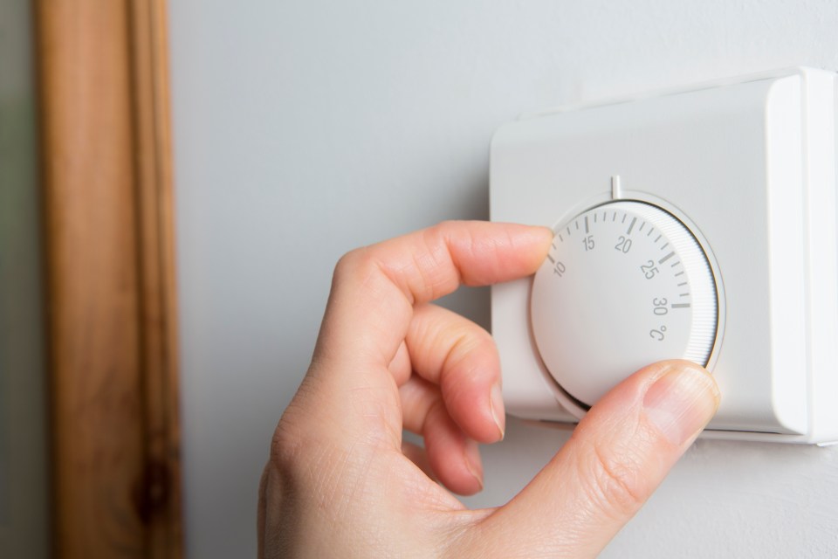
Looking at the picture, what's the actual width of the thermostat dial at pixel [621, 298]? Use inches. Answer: roughly 1.9 inches
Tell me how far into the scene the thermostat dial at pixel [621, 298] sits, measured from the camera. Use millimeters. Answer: roughly 277 millimeters
